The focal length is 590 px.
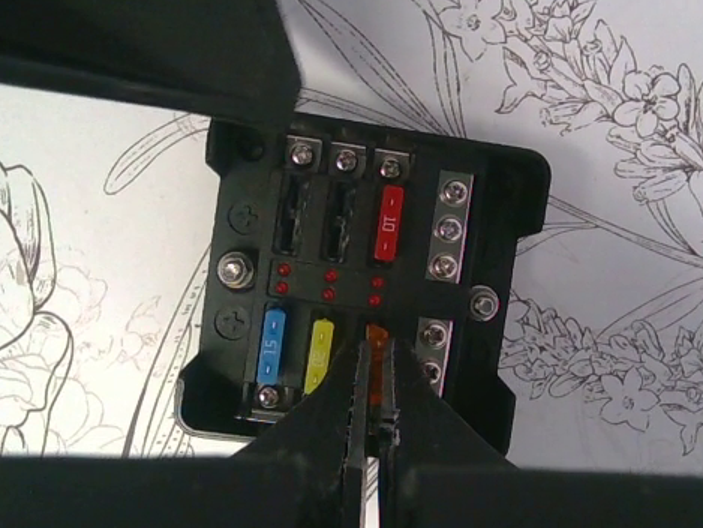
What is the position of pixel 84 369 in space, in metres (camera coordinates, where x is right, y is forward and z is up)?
(-0.082, 0.184, -0.033)

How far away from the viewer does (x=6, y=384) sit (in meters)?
0.183

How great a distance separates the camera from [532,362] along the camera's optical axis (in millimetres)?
187

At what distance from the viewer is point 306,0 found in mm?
182

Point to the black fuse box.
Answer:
[333,288]

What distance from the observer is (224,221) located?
0.532ft

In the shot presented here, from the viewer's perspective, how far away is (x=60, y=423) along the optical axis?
18.4 centimetres

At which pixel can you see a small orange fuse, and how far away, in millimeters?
[378, 339], 140 millimeters

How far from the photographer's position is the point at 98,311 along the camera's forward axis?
18.3cm

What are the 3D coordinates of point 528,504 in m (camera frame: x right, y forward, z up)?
(0.010, 0.032, -0.013)

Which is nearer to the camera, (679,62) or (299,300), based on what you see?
(299,300)

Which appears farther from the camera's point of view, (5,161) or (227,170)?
(5,161)

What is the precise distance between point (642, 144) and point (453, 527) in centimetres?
18.4

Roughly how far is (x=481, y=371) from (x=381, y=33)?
0.106 m

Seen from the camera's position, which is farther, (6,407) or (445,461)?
(6,407)

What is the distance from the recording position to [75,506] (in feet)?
0.108

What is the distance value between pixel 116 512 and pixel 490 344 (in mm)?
140

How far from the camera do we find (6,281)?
183 millimetres

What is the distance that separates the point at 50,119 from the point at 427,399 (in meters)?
0.147
